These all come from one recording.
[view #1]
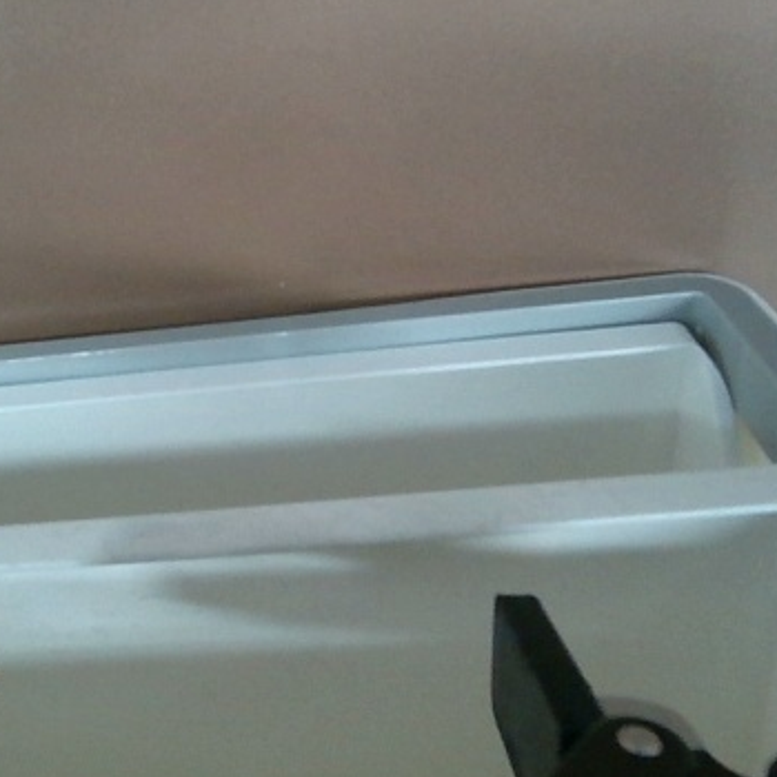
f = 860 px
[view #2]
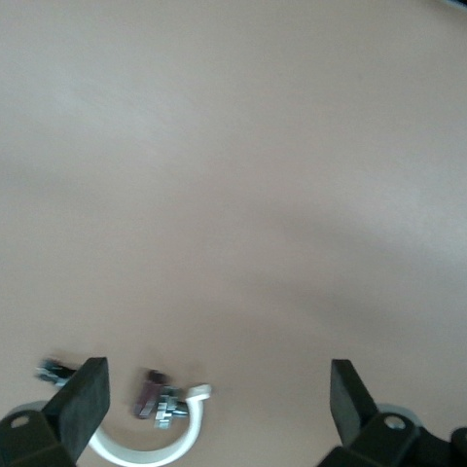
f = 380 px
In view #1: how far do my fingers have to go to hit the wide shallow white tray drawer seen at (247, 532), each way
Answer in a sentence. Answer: 1 mm right, 19 mm up and 8 mm forward to get there.
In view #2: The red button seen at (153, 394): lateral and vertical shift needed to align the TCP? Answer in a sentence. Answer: Correction is 112 mm left and 180 mm down.
